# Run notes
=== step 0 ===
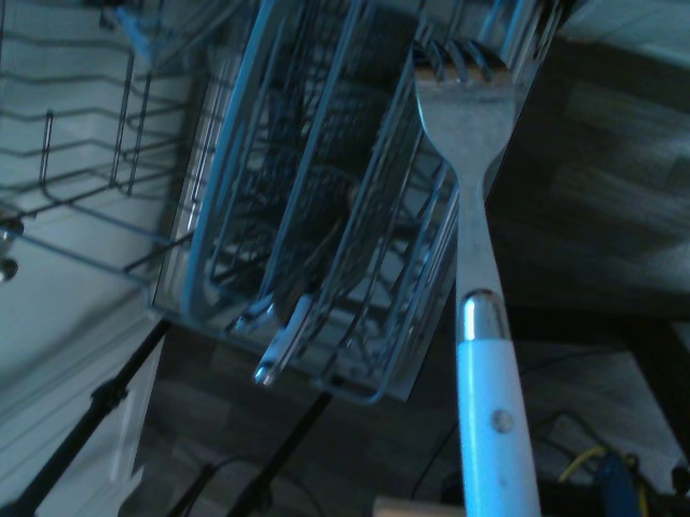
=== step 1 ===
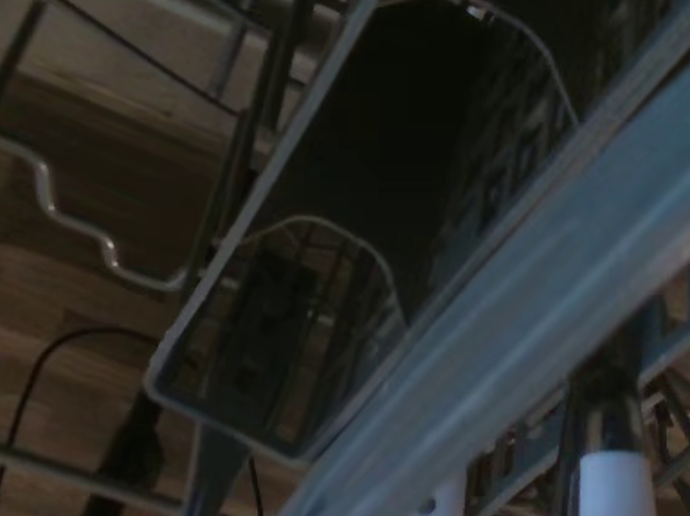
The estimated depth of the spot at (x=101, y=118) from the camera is 1.17 m.
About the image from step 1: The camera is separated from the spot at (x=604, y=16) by 0.20 m.
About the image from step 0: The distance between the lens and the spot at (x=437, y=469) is 1.38 m.
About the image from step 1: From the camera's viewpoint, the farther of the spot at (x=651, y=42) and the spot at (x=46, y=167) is the spot at (x=46, y=167).
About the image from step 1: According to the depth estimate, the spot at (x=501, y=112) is 0.24 m from the camera.
